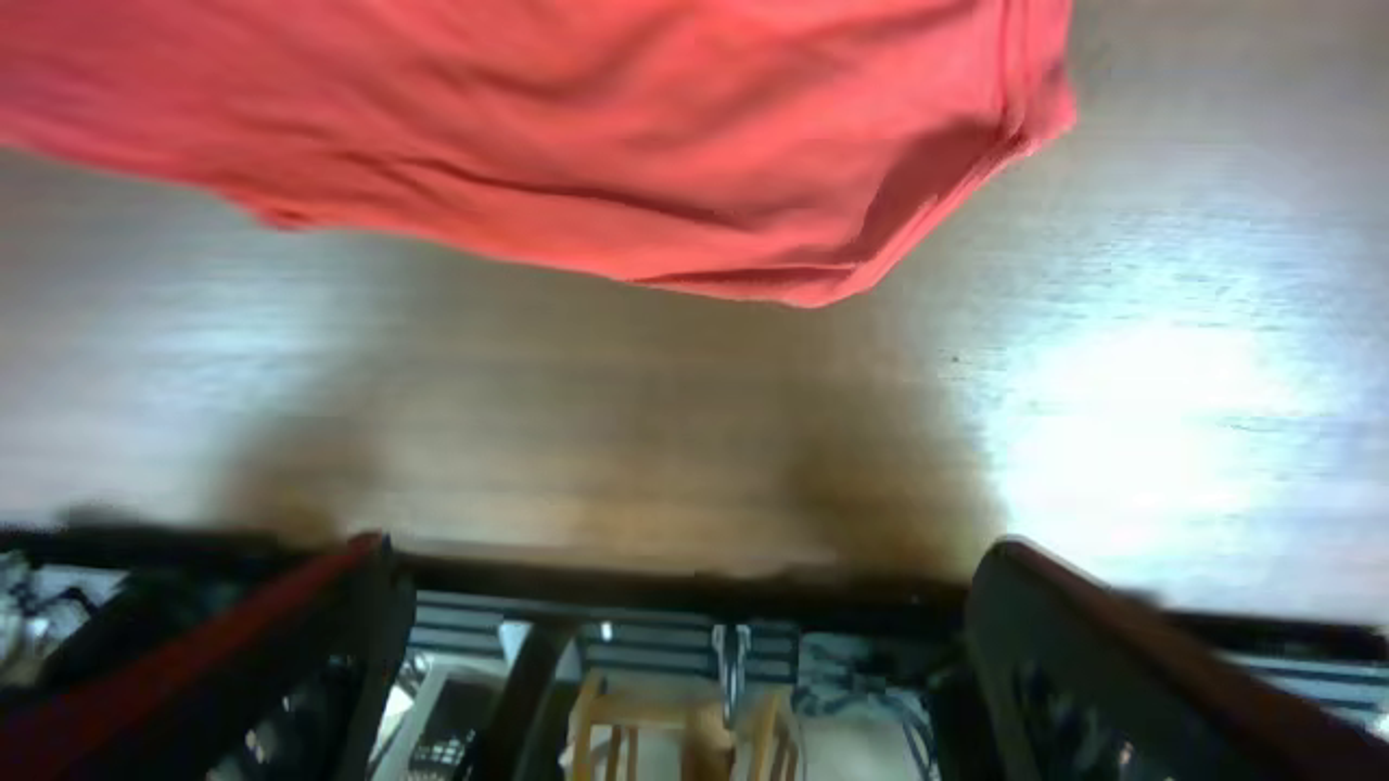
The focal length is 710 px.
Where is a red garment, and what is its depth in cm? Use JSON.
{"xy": [721, 148], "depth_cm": 27.5}
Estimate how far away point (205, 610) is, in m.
0.43
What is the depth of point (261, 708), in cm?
6.5
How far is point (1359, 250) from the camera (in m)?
0.27
